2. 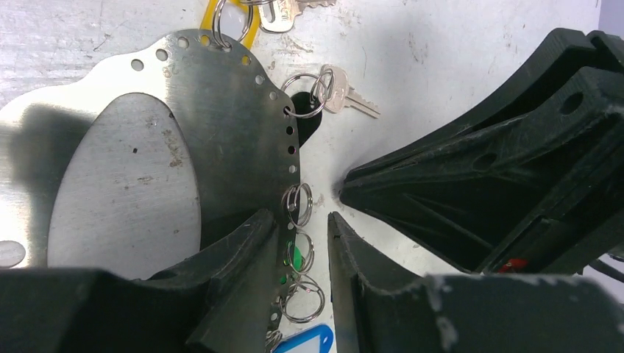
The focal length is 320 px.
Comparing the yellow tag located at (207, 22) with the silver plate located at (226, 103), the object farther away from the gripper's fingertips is the yellow tag.
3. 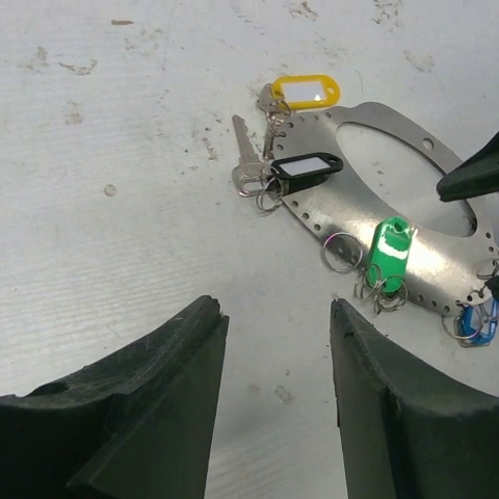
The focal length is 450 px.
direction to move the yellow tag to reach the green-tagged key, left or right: right
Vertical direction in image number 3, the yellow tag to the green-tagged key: down.
